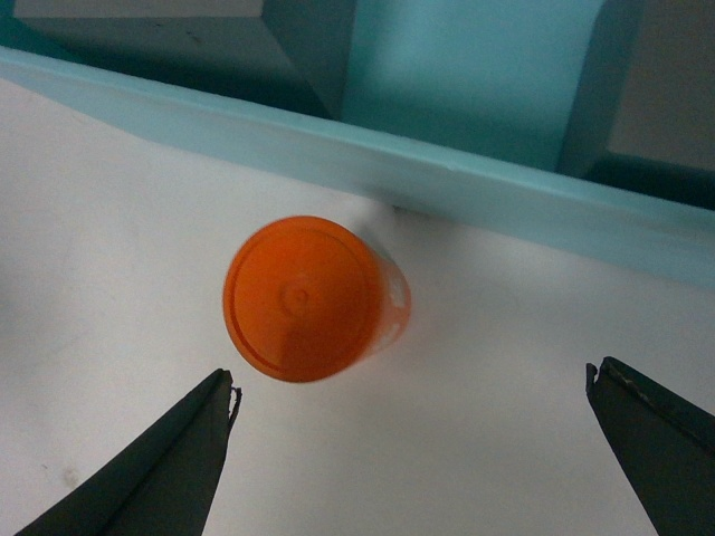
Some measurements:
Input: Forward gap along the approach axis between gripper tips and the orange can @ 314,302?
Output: Something like 2.7 cm.
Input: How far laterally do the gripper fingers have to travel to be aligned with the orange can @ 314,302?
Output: Around 2.0 cm to the left.
